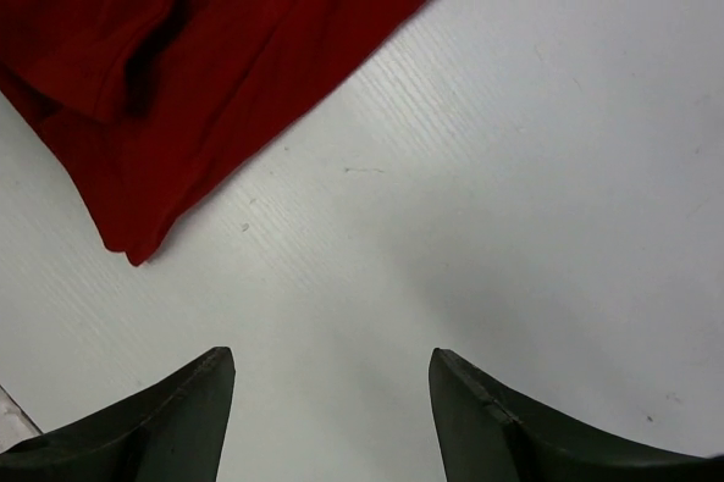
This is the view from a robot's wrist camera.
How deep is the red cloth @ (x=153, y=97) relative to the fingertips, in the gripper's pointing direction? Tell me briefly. The axial distance from the jaws to the red cloth @ (x=153, y=97) is 16.9 centimetres.
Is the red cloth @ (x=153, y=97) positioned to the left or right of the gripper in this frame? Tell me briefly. The side of the gripper that the red cloth @ (x=153, y=97) is on is the left.
